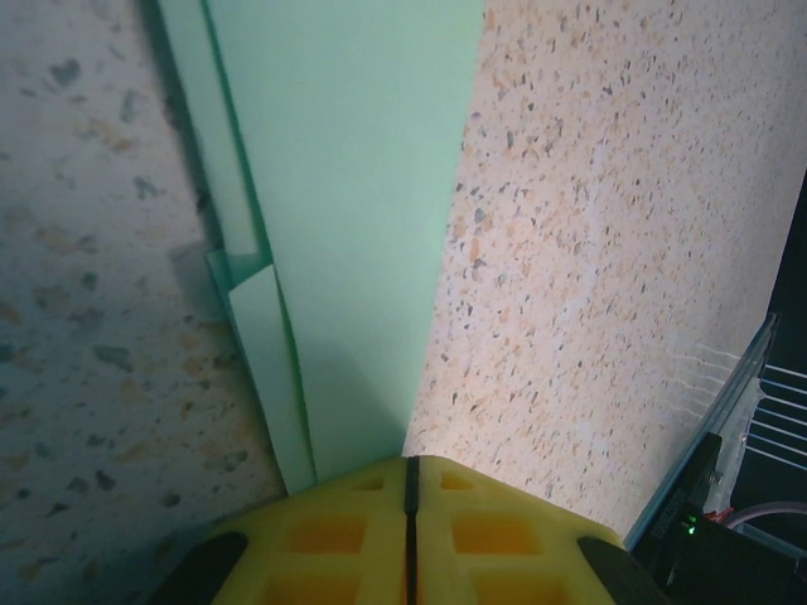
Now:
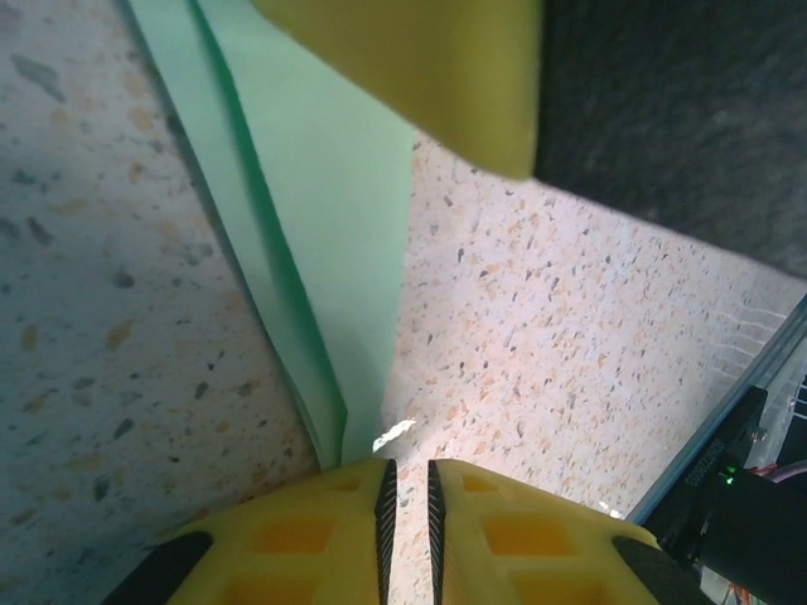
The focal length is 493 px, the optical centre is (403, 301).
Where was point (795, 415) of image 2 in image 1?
[747, 448]
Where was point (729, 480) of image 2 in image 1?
[691, 530]
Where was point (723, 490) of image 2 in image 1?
[685, 540]
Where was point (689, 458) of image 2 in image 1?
[654, 509]
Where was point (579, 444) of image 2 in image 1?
hidden
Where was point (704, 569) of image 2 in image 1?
out of view
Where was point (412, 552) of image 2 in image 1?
out of view
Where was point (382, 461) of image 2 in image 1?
on the gripper
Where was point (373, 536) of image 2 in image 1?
on the gripper
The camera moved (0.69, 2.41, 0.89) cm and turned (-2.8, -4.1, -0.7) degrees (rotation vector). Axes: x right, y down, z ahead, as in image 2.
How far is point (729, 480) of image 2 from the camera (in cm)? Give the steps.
In image 1: (691, 530)
Lens distortion: small
Corrected for the turn = (691, 530) rotated by (2.8, 4.1, 0.7) degrees = (731, 515)
Parallax in y = 515 − 480 = 35 px
Pixels from centre = 515 − 301 = 214 px
Depth = (focal length × move down − pixels from centre × move ahead) ÷ parallax = (493 × 2.41 − 214 × 0.89) ÷ 35 = (1188.13 − 190.46) ÷ 35 = 997.67 ÷ 35 = 28.5 cm
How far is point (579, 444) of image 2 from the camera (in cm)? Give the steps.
In image 1: hidden, so can't triangulate
Depth by eye ≈ 16.2 cm
